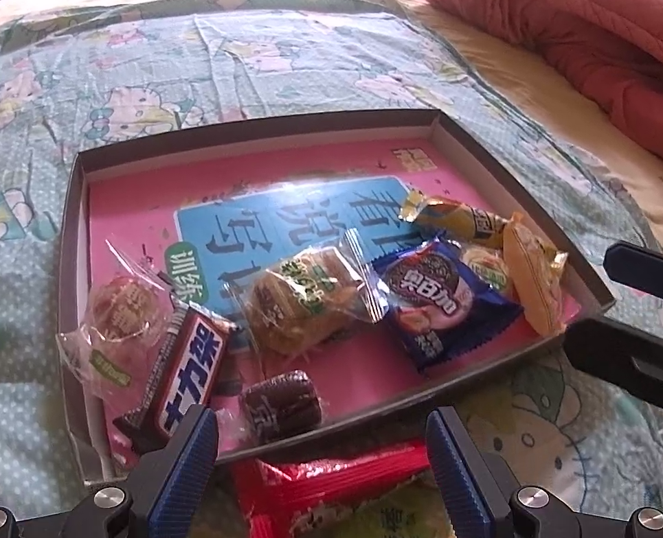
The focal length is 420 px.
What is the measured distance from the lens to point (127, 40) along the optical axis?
1.434 ft

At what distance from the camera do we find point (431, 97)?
446mm

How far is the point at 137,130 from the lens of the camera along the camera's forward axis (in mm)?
322

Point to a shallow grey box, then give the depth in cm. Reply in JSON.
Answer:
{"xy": [260, 126], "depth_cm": 30.4}

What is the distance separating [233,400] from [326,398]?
4.4cm

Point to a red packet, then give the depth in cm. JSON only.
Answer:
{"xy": [335, 490], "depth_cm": 13.6}

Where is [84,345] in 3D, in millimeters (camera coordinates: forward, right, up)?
(155, -104, -30)

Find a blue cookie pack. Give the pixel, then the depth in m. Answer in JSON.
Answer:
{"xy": [438, 308], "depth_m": 0.198}

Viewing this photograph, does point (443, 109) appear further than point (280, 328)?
Yes

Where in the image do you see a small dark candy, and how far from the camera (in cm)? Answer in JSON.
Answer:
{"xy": [282, 405], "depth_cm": 16.2}

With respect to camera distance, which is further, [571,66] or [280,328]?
[571,66]

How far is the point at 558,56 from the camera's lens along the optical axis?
0.664 m

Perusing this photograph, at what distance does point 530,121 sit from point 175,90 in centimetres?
39.8

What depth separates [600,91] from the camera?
23.32 inches

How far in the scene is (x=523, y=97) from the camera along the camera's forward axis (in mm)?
516

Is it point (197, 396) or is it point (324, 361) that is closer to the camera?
point (197, 396)

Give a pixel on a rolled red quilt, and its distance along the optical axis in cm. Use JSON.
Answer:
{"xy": [644, 40], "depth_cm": 48.1}

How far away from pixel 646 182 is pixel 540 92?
0.687 feet

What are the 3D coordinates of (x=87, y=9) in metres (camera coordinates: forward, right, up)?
(0.479, -0.366, 0.407)

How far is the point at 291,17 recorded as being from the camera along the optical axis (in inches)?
21.52

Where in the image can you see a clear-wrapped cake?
[301,301]

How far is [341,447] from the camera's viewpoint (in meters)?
0.171

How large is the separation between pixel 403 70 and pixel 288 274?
399 mm
